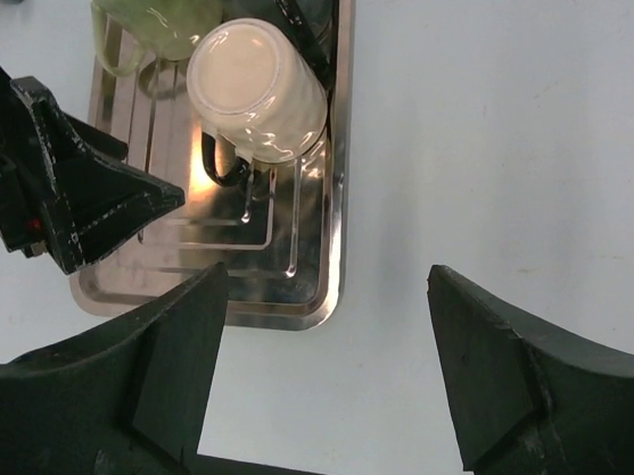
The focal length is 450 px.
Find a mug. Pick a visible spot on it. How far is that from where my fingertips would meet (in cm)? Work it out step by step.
Where the fingertips would meet: pixel (327, 274), depth ≈ 14.9 cm
Mug: pixel (255, 93), depth ≈ 30.2 cm
Ahead = object depth − fingertip depth = 30.2 − 14.9 = 15.3 cm
Right of the fingertips ≈ -5.0 cm
Down from the fingertips ≈ -10.6 cm
Straight-line distance = √(ahead² + right² + down²) = √(15.3² + (-5.0)² + (-10.6)²) = 19.3 cm
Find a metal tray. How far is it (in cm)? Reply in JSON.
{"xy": [273, 227], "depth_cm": 37.8}
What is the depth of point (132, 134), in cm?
42.6
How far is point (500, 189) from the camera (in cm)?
33.7
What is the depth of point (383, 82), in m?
0.371
